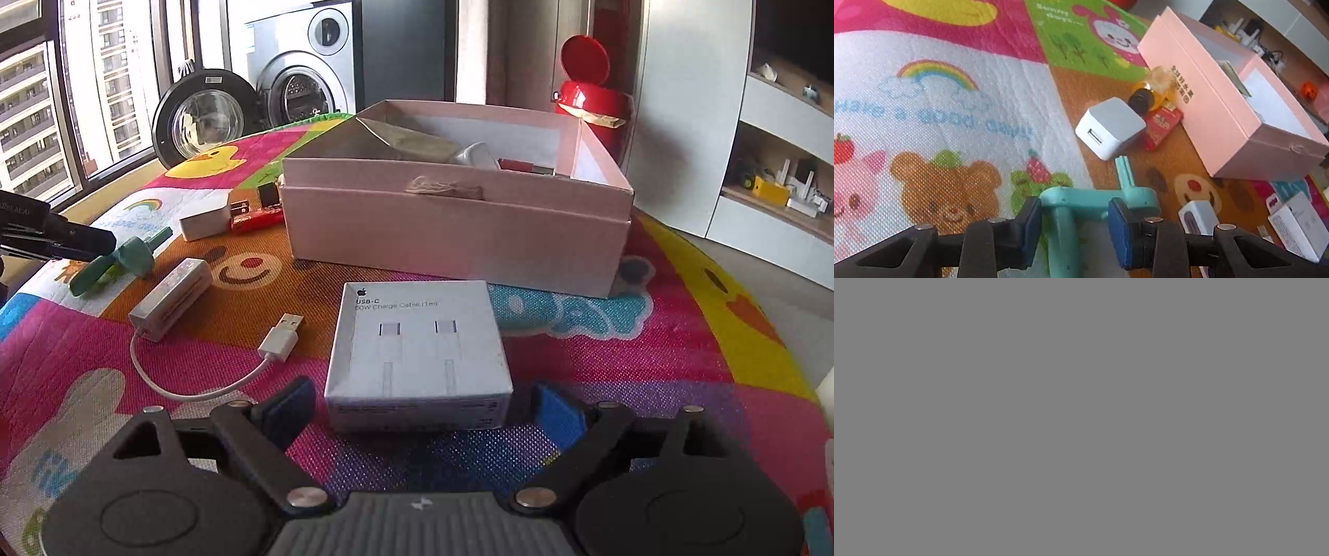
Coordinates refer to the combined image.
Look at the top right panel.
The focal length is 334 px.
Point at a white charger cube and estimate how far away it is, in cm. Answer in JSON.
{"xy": [1111, 127], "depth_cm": 22.5}
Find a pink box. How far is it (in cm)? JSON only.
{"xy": [1229, 99], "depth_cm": 27.1}
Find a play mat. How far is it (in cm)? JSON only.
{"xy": [917, 99], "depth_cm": 18.6}
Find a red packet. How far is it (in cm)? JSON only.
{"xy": [1162, 125], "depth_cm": 28.0}
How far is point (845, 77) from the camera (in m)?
0.17
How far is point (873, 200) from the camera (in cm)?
13.2
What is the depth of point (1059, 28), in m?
0.35
